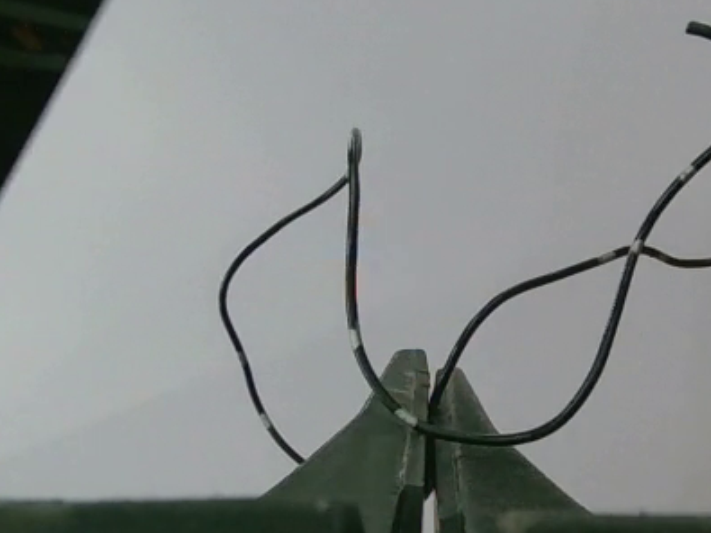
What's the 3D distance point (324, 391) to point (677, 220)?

Roughly 257 millimetres

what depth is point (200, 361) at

Roughly 548 millimetres

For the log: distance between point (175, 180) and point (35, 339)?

Roughly 158 millimetres

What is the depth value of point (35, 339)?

Roughly 571 millimetres

